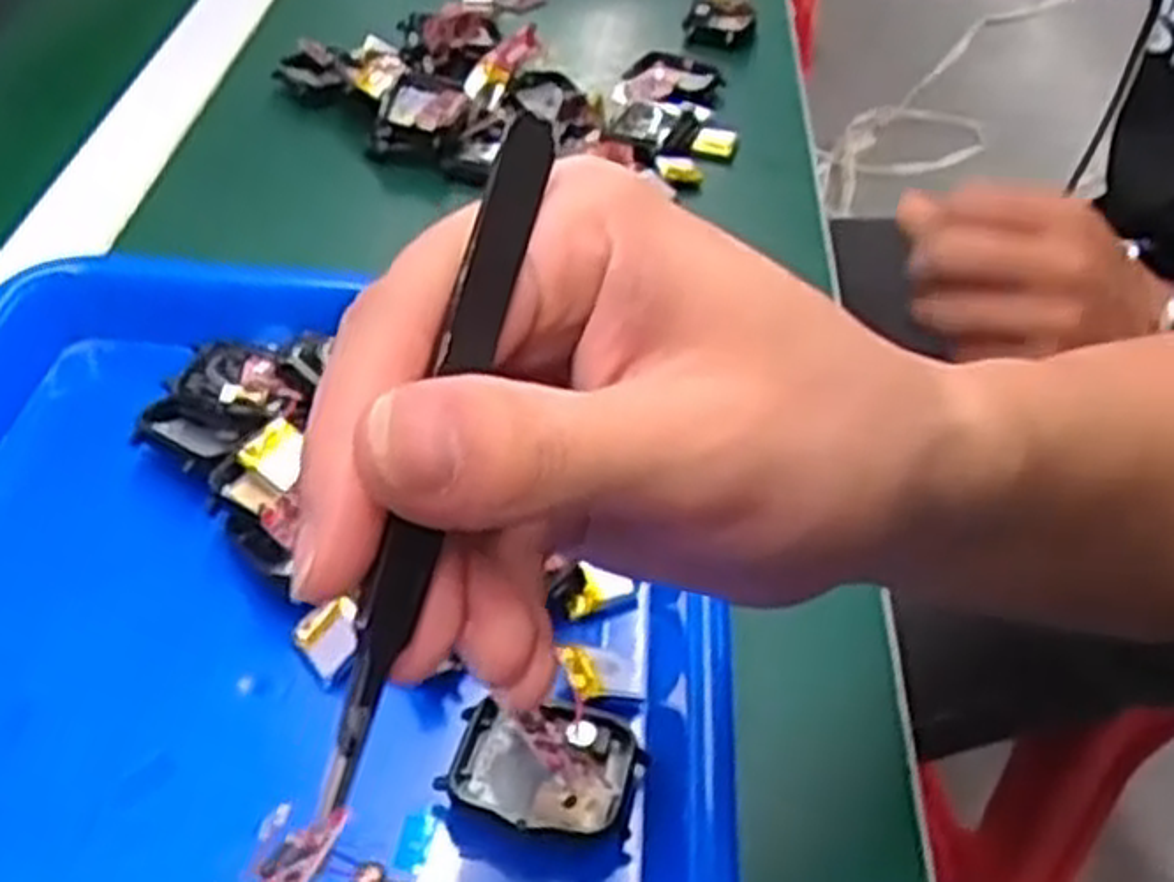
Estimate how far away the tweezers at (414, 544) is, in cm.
19.4
